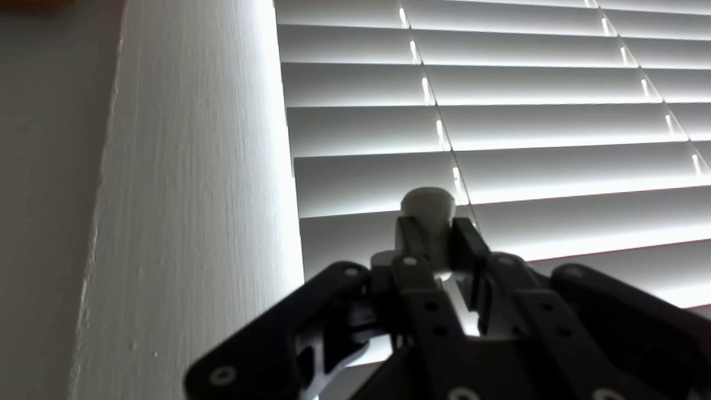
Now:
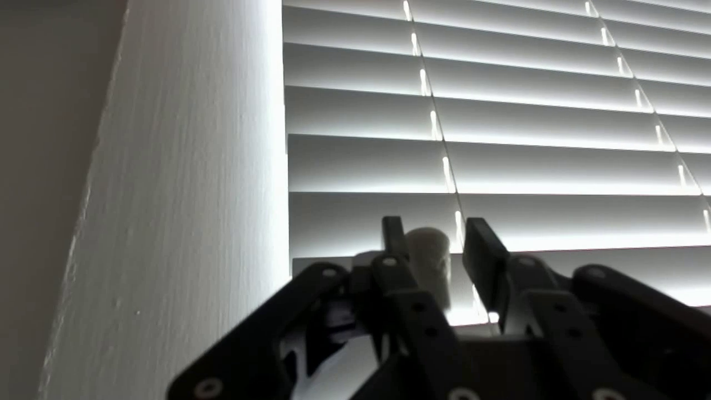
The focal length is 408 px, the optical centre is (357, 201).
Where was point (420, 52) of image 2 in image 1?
[420, 60]
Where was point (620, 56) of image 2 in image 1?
[623, 46]
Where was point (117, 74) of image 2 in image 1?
[115, 107]
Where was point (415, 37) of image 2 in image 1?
[414, 45]
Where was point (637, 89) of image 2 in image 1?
[644, 78]
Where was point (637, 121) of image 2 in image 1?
[646, 113]
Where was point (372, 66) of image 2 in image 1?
[373, 79]
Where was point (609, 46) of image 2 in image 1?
[611, 36]
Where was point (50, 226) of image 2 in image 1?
[60, 271]
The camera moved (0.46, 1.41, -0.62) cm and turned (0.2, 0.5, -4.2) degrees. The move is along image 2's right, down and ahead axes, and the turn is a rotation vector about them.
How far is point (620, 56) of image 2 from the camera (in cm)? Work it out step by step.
In image 1: (623, 46)
Lens distortion: small
Corrected for the turn = (623, 46) rotated by (-0.2, -0.5, 4.2) degrees = (628, 68)
Parallax in y = 68 − 56 = 12 px
Pixels from centre = 68 − 201 = -133 px
Depth = (focal length × move down − pixels from centre × move ahead) ÷ parallax = (408 × 1.41 − (-133) × (-0.62)) ÷ 12 = (575.28 − 82.46) ÷ 12 = 492.82 ÷ 12 = 41.1 cm
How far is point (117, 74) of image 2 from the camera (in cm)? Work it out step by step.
In image 1: (115, 107)
Lens distortion: small
Corrected for the turn = (115, 107) rotated by (-0.2, -0.5, 4.2) degrees = (118, 90)
Parallax in y = 90 − 74 = 16 px
Pixels from centre = 90 − 201 = -111 px
Depth = (focal length × move down − pixels from centre × move ahead) ÷ parallax = (408 × 1.41 − (-111) × (-0.62)) ÷ 16 = (575.28 − 68.82) ÷ 16 = 506.46 ÷ 16 = 31.7 cm
